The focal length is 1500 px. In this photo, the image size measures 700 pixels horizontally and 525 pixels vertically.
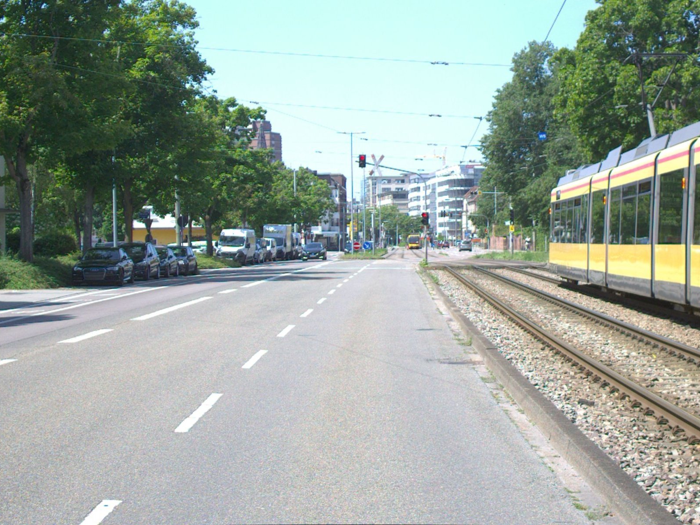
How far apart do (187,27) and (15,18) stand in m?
11.1

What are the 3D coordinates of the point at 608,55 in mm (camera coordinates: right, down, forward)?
(13165, -10480, 76347)

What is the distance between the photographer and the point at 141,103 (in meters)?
56.8

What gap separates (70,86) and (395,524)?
47504mm

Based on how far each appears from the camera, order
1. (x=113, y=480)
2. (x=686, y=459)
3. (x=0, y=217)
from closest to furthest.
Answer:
(x=113, y=480) → (x=686, y=459) → (x=0, y=217)

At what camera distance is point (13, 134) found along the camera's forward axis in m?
53.1

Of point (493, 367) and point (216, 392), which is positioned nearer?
point (216, 392)

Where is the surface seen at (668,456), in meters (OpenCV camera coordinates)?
(2.23, 1.35, 10.51)

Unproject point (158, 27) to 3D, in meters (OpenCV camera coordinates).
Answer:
(-8.70, -10.59, 67.95)

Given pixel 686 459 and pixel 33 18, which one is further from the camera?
pixel 33 18

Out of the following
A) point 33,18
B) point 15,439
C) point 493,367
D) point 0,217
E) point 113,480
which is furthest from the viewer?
point 0,217

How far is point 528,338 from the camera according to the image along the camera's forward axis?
2339cm

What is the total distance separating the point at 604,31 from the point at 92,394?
2509 inches

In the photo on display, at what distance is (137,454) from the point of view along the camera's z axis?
10.6 m

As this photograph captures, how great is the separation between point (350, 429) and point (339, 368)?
5.92 meters

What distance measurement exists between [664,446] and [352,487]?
9.08 feet

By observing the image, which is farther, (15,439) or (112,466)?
(15,439)

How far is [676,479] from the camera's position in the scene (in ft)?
31.2

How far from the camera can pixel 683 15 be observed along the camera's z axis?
7362 centimetres

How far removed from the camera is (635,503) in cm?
834

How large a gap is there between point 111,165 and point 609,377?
162ft

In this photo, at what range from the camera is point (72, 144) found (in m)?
55.7

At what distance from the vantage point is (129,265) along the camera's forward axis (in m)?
56.1
